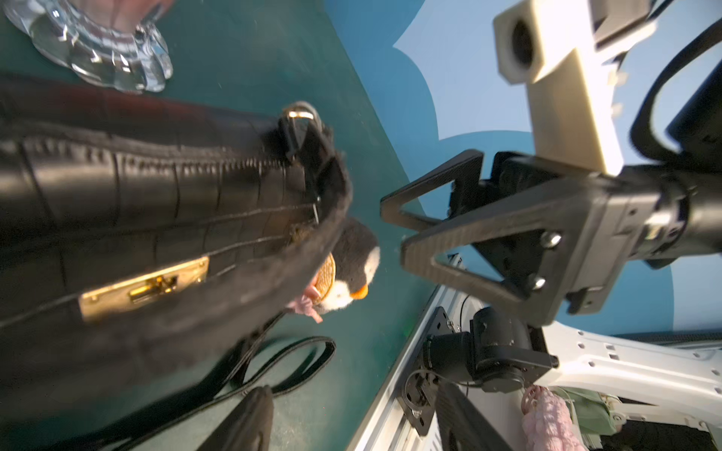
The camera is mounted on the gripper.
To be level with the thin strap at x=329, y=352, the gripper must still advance 0.11m.
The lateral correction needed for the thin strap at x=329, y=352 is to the left.
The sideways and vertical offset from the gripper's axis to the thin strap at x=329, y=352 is 0.03m to the left and 0.13m down.
